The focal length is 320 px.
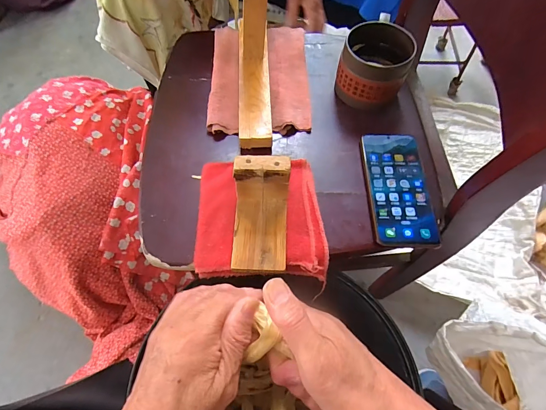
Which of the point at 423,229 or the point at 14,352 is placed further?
the point at 14,352

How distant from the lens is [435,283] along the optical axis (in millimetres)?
713

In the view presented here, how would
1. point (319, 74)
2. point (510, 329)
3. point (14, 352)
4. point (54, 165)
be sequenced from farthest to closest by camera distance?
point (14, 352) > point (54, 165) > point (319, 74) > point (510, 329)

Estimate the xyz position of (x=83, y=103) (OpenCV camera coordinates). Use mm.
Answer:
(-449, -239, 740)

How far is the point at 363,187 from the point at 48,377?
79.9cm

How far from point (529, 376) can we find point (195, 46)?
754 mm

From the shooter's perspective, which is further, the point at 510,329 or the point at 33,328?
the point at 33,328

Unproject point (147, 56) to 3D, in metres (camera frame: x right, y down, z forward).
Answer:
(-0.270, -0.319, 0.681)

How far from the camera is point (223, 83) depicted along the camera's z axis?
1.607 ft

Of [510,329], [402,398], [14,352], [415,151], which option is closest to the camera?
[402,398]

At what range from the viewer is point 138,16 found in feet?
2.062

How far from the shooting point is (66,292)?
2.127 feet

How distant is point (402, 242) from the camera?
0.380 metres

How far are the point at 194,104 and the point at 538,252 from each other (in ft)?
2.873

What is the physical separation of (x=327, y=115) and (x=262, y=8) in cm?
17.4

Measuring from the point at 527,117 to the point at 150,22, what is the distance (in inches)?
25.88

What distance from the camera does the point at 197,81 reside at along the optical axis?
0.507 meters

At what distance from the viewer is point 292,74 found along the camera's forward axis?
50.8cm

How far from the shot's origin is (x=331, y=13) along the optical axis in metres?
0.679

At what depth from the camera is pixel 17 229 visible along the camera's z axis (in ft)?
1.983

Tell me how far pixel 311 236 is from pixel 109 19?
0.578 meters

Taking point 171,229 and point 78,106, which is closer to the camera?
point 171,229

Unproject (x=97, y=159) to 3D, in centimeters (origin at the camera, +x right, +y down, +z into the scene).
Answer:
(-38.3, -9.9, 68.0)
